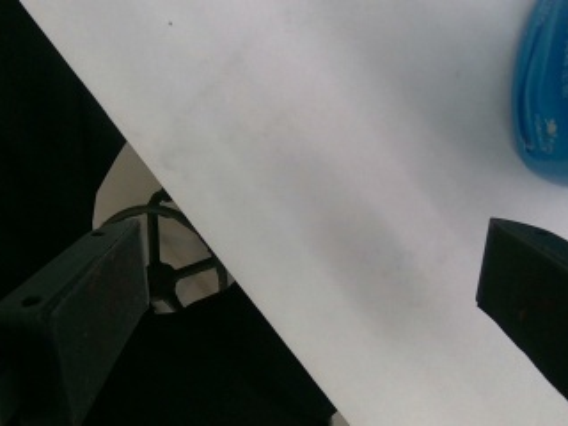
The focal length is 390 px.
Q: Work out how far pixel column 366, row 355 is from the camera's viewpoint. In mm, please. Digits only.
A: 188
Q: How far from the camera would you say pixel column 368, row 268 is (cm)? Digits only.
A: 18.3
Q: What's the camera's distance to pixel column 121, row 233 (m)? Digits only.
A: 0.086
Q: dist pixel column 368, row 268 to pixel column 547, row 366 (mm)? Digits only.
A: 105
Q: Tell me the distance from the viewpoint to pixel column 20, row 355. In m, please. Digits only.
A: 0.060
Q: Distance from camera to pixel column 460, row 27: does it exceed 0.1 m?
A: Yes.
